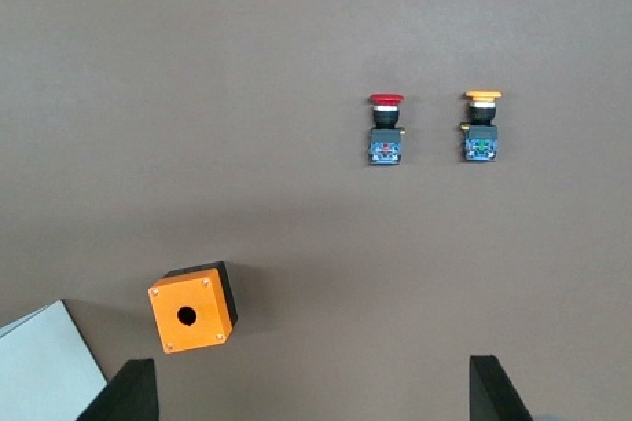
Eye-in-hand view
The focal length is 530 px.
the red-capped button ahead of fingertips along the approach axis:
17.2 in
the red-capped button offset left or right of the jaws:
Right 2.0 in
